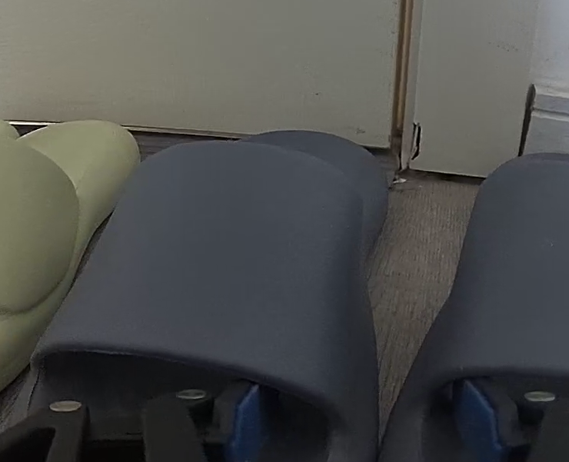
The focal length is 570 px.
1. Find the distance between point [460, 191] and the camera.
~30.3 cm
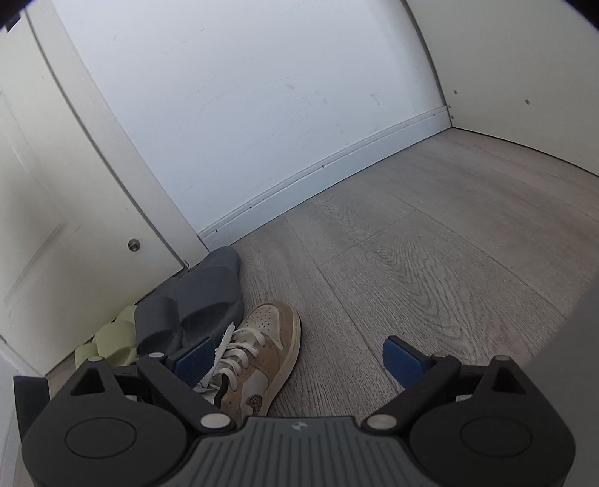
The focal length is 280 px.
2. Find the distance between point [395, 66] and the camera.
~56.2 cm
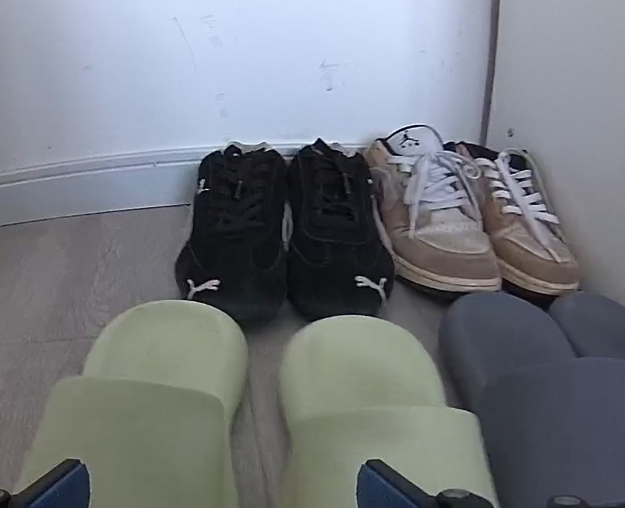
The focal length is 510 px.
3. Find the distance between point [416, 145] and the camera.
~49.5 cm
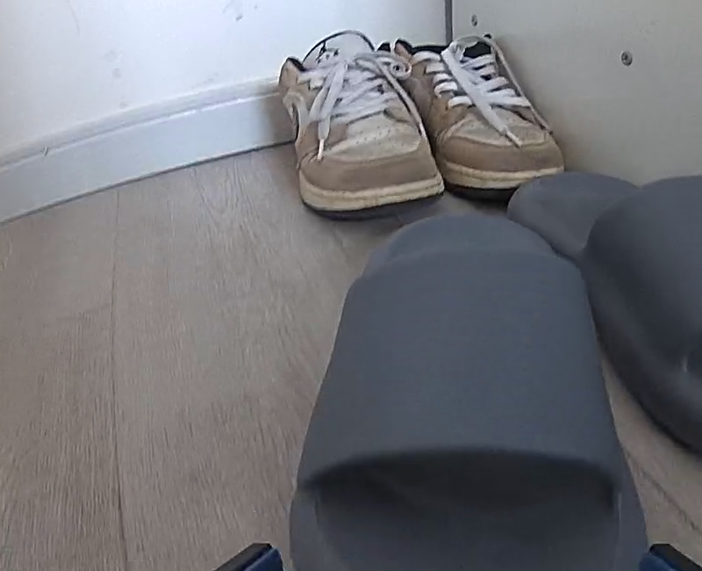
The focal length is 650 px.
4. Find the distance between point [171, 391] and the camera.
~30.4 cm
